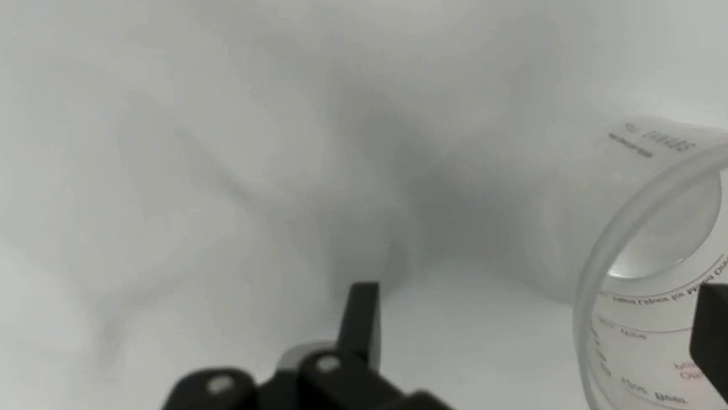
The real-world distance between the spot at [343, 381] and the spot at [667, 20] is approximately 18.8 centimeters.
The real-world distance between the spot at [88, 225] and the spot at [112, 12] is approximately 8.7 centimeters.
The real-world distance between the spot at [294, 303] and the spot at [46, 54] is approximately 13.6 centimeters.
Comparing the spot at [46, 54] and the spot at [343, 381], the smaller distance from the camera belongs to the spot at [343, 381].
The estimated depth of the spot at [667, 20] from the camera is 22.1 centimeters.
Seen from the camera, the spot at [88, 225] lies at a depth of 27.0 centimeters.
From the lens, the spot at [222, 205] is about 26.1 centimeters away.
